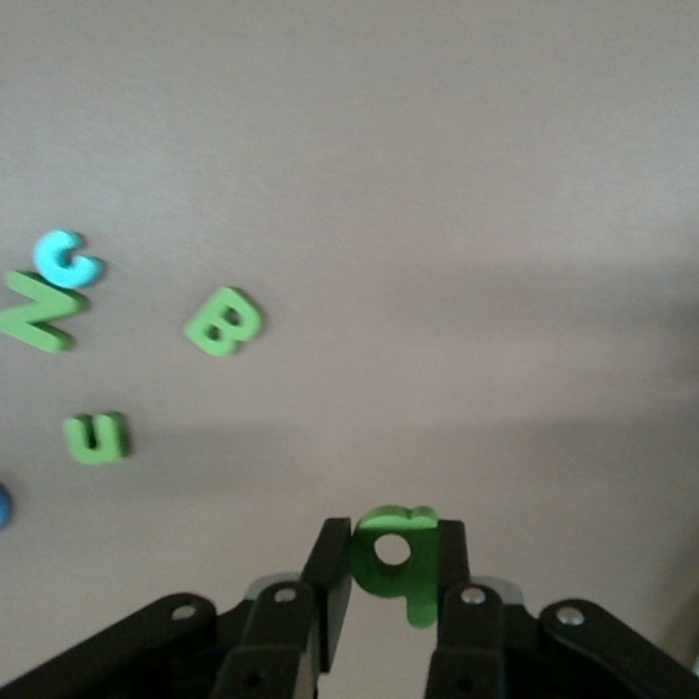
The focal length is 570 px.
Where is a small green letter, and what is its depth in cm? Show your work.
Location: (227, 321)
Opposite edges: (200, 349), (250, 300)
Size in the image = √((250 − 200)² + (349 − 300)²) = 70 px
Actual size ≈ 3.3 cm
Distance from the camera = focal length × actual size ÷ size in the image = 570 × 3.3 ÷ 70 = 26.9 cm
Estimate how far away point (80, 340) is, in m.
0.267
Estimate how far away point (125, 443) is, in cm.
27.8
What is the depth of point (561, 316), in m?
0.283
